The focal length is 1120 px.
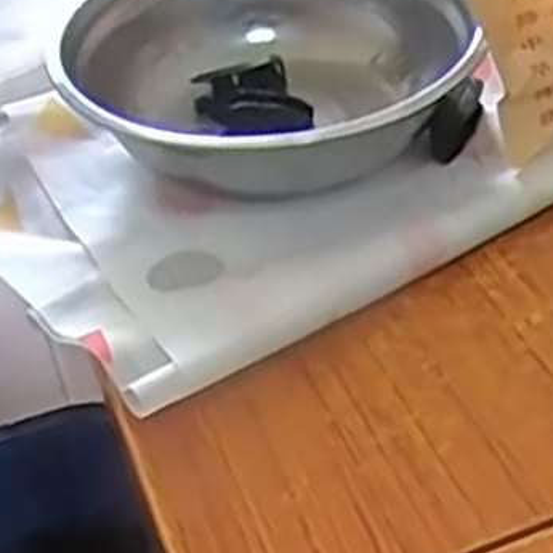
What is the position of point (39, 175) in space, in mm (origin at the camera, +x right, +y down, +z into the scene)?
(-115, -49, 549)

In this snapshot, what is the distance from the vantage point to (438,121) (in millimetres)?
528

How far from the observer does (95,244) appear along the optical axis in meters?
0.499

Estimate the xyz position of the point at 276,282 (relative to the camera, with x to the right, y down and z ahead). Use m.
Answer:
(0.000, 0.002, 0.454)

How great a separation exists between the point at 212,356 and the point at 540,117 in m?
0.207

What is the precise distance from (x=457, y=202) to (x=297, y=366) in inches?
4.36

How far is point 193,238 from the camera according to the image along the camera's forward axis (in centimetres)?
49.5

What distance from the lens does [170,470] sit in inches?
16.17

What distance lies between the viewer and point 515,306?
1.523 feet

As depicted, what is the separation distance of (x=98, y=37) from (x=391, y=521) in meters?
0.299

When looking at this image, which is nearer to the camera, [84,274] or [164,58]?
[84,274]

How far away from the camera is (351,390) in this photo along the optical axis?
0.436 metres

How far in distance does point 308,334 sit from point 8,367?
88.9cm

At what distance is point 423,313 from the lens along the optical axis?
46.5cm

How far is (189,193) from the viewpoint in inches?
20.30

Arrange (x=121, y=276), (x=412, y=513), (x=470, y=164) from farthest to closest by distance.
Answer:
1. (x=470, y=164)
2. (x=121, y=276)
3. (x=412, y=513)

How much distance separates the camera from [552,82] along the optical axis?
513 millimetres

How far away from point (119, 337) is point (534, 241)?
0.605 ft

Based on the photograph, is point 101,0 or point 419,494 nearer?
point 419,494

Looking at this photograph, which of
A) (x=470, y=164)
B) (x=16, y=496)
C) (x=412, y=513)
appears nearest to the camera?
(x=412, y=513)

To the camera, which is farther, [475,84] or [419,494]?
[475,84]

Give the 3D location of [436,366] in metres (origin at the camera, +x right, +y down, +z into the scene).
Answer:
(0.063, 0.035, 0.442)

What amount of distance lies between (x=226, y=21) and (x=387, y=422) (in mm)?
266
